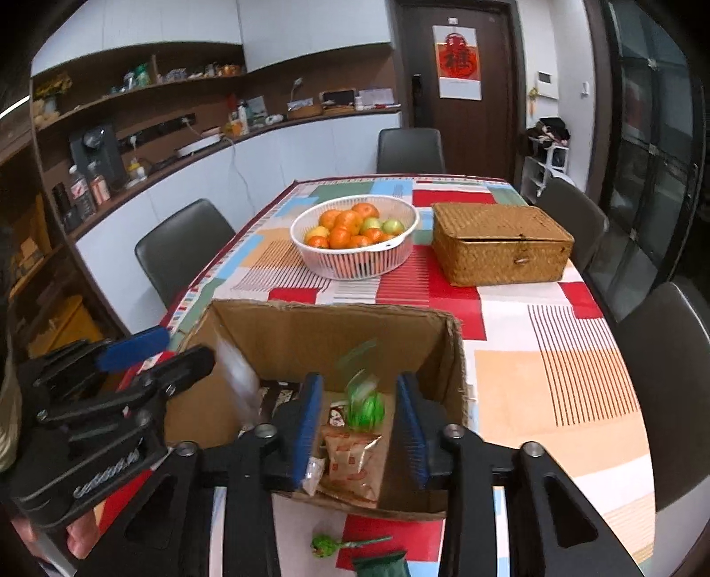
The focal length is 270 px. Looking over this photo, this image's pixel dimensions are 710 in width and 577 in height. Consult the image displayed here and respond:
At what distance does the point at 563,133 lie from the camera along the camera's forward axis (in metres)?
1.227

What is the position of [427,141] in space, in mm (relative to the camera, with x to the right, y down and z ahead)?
(392, -946, 1337)

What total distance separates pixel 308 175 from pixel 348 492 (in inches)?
79.11

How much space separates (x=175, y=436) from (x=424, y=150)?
163.1 cm

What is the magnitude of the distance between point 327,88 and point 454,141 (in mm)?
1099

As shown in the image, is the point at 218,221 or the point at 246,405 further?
the point at 218,221

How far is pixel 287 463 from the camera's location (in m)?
0.064

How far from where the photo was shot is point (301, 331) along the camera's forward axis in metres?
0.247

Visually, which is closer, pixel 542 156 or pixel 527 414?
pixel 527 414

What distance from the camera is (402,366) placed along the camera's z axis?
0.256 metres

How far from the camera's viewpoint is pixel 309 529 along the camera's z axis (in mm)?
206

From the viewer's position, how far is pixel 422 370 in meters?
0.255

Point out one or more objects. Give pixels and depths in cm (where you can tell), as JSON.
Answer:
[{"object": "green lollipop", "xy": [364, 404]}, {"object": "open cardboard box", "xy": [328, 328], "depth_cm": 23.7}, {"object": "dark green packet", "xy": [381, 566]}, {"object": "orange packet", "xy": [355, 461], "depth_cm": 22.6}, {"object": "wicker box", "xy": [501, 248], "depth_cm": 39.3}]

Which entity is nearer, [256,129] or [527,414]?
[527,414]

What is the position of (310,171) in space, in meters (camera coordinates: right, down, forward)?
(-0.355, -0.984, 1.810)

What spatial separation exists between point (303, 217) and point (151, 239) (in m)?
0.544

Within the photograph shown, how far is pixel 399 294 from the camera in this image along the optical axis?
453mm

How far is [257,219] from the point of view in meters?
0.798
